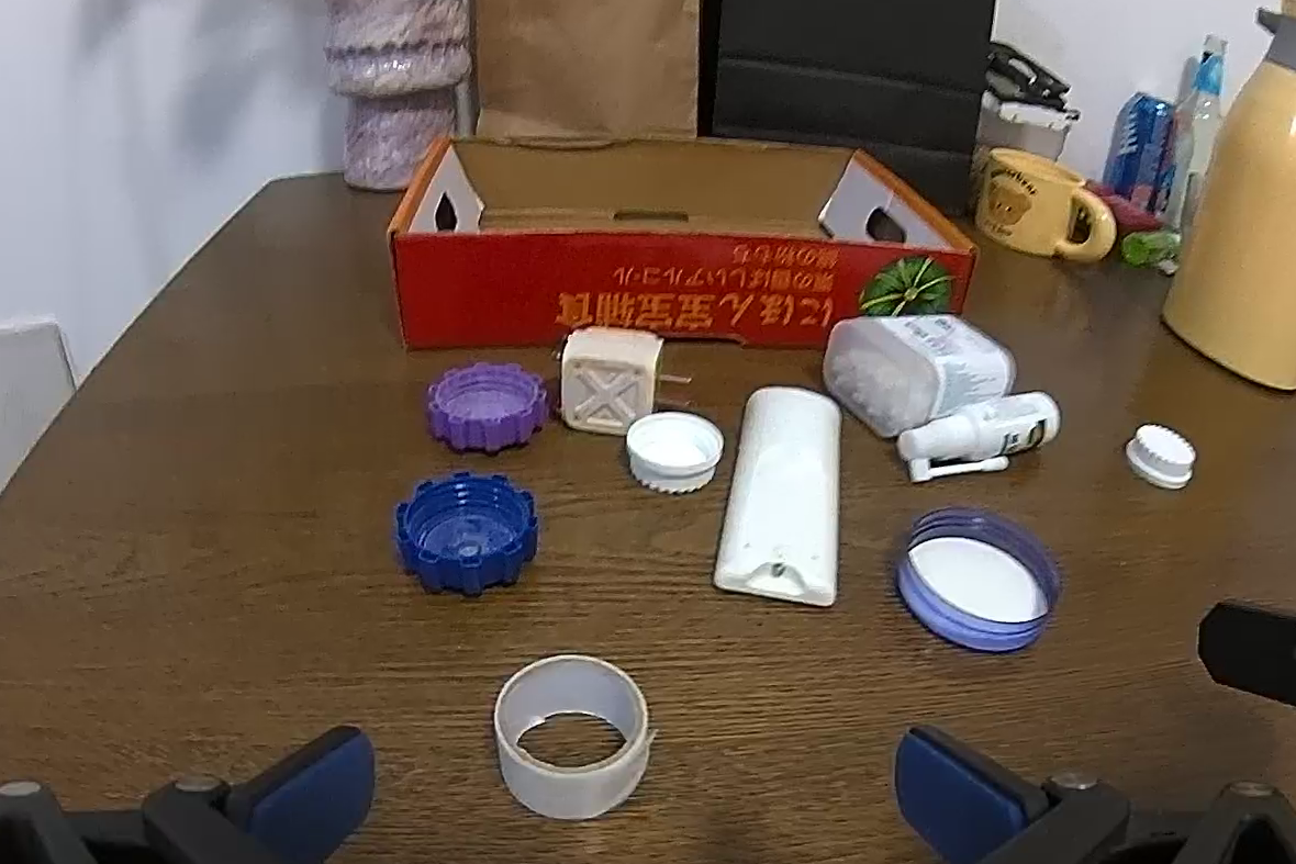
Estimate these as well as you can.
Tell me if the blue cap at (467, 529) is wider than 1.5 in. Yep
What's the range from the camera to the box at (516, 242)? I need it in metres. Approximately 0.403 m.
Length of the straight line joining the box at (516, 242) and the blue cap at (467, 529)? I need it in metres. Estimated: 0.176 m.
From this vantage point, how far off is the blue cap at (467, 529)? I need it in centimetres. The camera is 31.0 cm from the blue cap at (467, 529).
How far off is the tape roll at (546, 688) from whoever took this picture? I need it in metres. 0.252 m, roughly.
